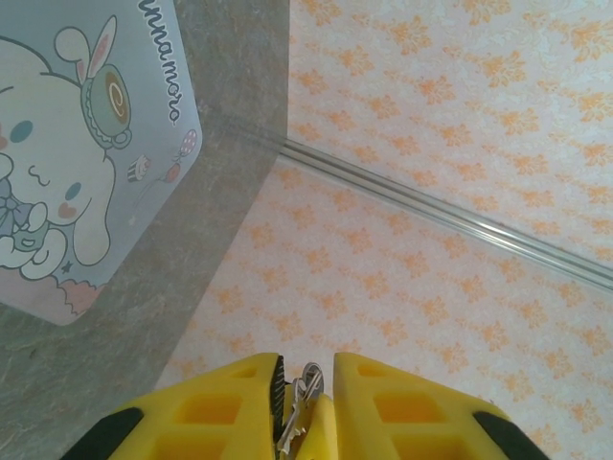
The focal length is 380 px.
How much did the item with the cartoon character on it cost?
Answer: Can't tell from the photo
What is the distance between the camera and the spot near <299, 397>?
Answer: Approx. 4.2 inches
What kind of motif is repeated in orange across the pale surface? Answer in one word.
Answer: Flowers
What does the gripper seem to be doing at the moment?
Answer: Holding a small shiny metallic item
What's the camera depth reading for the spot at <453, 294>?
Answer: Approx. 29.4 inches
